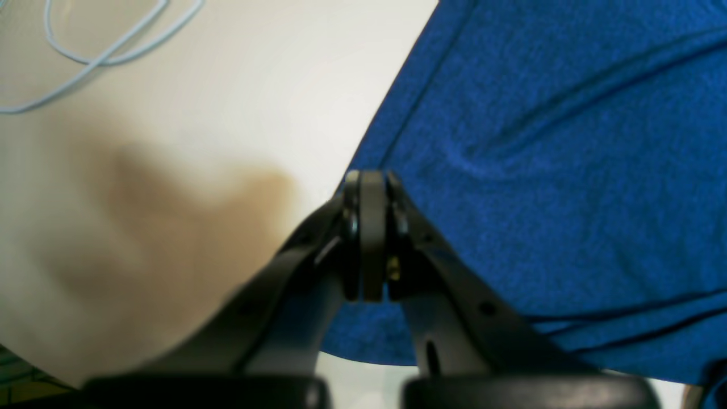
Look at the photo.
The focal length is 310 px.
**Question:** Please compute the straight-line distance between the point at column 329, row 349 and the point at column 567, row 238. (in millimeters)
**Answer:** 152 millimetres

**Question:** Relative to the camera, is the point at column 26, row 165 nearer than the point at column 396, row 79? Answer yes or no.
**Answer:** No

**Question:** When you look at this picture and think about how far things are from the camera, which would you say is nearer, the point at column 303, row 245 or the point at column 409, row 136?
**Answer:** The point at column 303, row 245

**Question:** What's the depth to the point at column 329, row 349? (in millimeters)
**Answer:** 183 millimetres

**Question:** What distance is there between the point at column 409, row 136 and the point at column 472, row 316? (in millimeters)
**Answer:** 144 millimetres

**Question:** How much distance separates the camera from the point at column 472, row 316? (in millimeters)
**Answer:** 61 millimetres

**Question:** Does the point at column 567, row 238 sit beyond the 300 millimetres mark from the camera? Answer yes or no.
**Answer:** No

